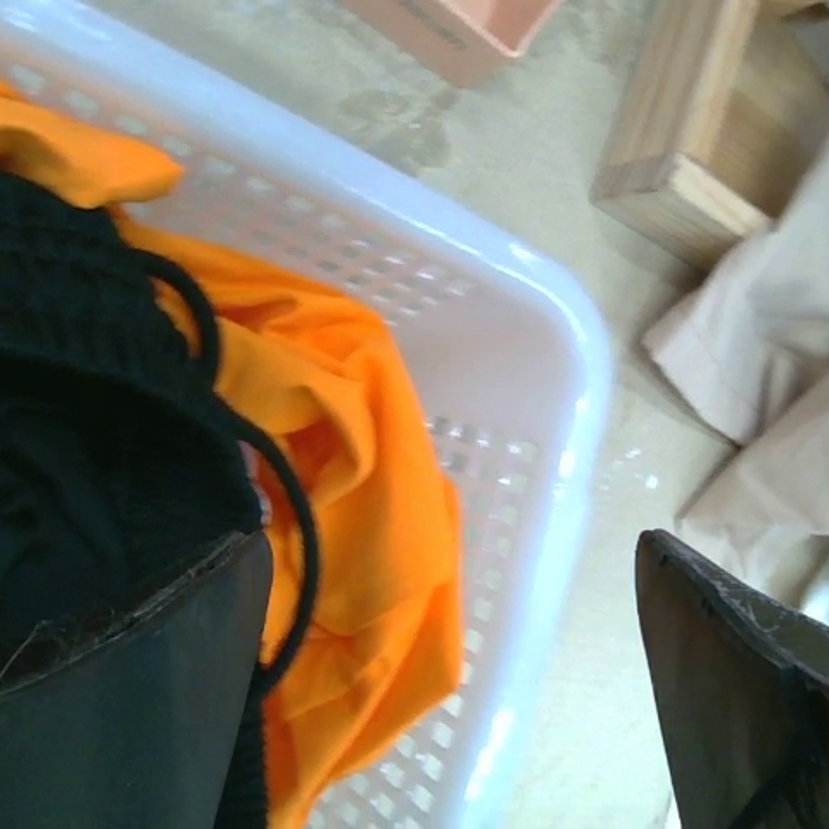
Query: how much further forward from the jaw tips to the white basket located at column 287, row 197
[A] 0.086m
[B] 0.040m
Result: [A]
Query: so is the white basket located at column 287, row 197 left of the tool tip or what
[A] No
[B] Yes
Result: [B]
